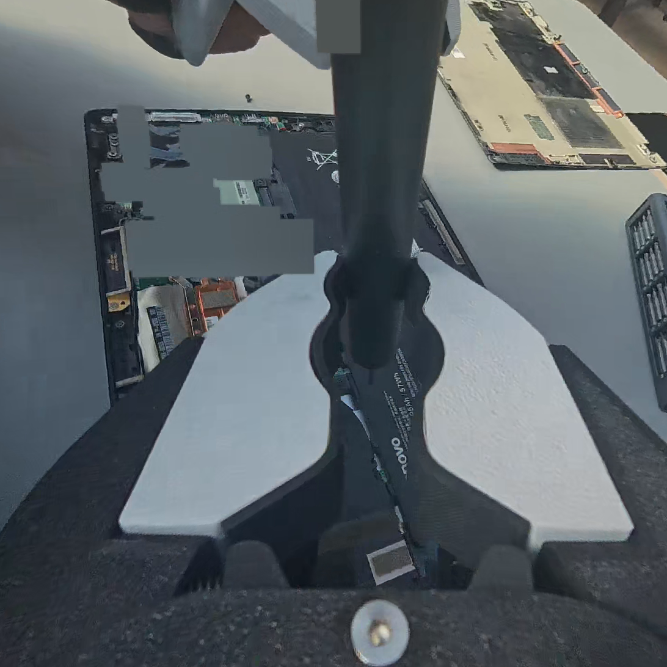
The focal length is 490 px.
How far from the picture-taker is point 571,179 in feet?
1.305

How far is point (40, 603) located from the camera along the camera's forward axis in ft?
0.202

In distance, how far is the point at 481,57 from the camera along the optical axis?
480 millimetres

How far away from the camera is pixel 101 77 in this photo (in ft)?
1.149

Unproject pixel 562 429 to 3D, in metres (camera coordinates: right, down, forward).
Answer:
(0.036, 0.015, 0.075)

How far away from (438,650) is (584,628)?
0.015m

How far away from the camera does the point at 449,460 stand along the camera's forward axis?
0.072 meters

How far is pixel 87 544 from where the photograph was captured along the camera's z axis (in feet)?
0.218

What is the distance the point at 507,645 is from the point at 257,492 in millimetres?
35

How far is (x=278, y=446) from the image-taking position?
0.251 feet

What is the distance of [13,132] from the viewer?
30.8cm

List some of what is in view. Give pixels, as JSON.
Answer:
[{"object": "opened laptop", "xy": [200, 211]}]

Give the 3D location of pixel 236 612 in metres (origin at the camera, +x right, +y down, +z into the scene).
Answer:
(-0.009, 0.028, 0.055)

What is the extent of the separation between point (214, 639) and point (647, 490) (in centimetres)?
5.7

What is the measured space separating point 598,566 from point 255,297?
0.255 feet
